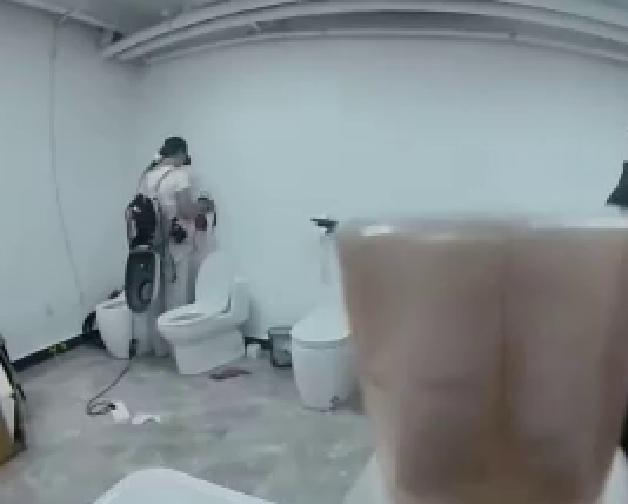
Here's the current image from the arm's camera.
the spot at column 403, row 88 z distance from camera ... 255 cm
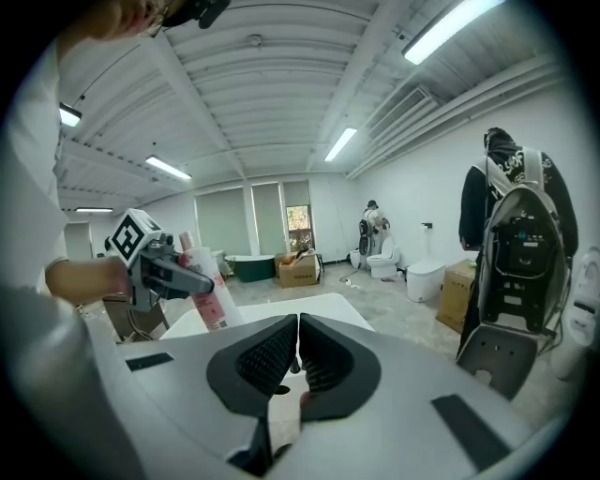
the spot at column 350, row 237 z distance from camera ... 425 cm
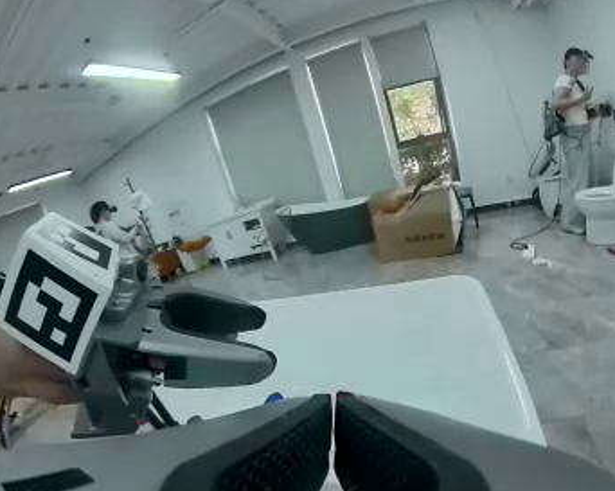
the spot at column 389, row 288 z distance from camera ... 102 cm
